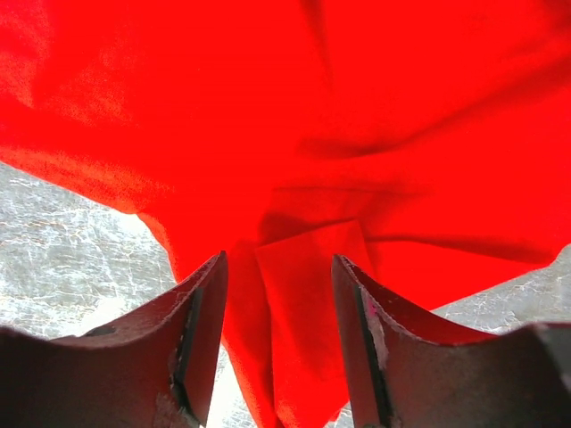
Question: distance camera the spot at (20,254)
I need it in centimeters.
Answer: about 17.2 cm

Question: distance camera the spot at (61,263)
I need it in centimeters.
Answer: about 17.3 cm

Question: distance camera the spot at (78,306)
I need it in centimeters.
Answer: about 18.1 cm

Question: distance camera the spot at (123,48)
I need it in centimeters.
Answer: about 13.5 cm

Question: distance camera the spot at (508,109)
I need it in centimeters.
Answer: about 14.0 cm

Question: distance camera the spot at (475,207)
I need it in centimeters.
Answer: about 15.4 cm

